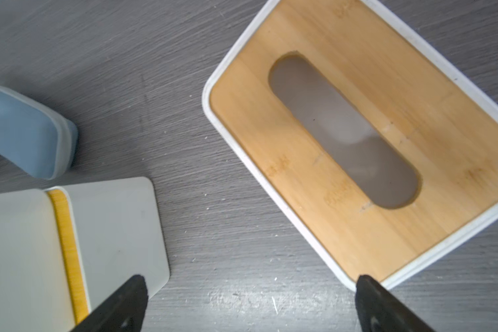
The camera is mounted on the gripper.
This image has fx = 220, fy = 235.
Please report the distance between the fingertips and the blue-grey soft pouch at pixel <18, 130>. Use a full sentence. The straight-line distance between the gripper tips and the blue-grey soft pouch at pixel <18, 130> is 14.2 inches.
